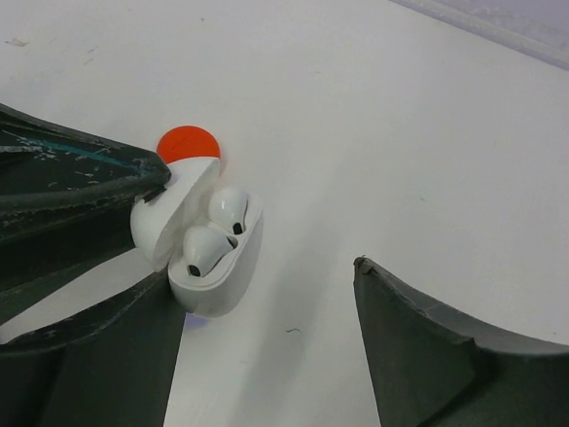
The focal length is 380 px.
1. Hey, which is nearer the camera, the point at 386,164 or the point at 456,98?
the point at 386,164
2. Hey, which is nearer the camera, the point at 227,265 or the point at 174,425?
the point at 227,265
3. Hey, which is nearer the camera, the point at 374,164 or the point at 475,70?
the point at 374,164
4. What's the distance to the point at 470,134 from the camera position?
around 363 mm
5. How far does the point at 456,98 sit from the point at 470,134?
around 45 mm
